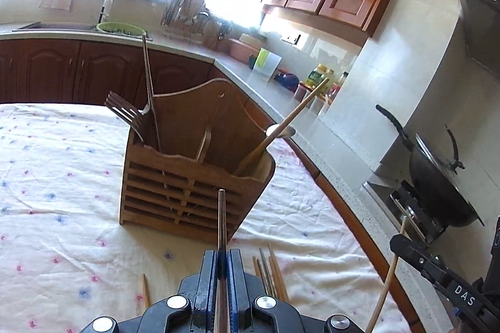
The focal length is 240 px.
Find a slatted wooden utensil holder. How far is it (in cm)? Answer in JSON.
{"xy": [207, 132], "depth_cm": 23.3}
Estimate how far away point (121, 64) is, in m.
1.010
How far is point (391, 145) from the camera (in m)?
0.658
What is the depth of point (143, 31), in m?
1.108
